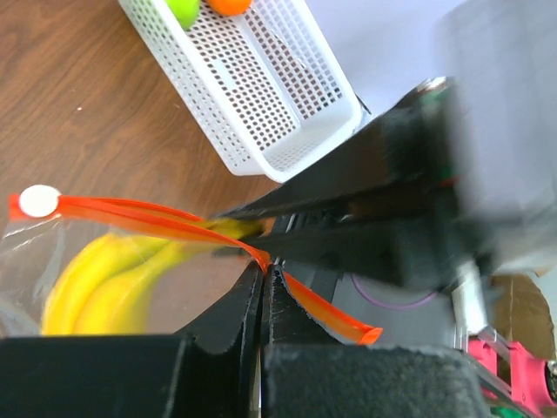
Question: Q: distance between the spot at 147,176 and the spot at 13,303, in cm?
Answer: 18.2 cm.

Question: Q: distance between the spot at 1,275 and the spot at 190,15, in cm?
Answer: 35.5 cm.

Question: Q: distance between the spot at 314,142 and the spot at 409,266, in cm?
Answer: 41.5 cm.

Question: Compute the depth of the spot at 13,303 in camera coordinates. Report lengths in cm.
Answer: 27.8 cm.

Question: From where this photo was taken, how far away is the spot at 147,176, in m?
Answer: 0.401 m.

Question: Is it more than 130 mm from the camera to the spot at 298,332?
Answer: No.

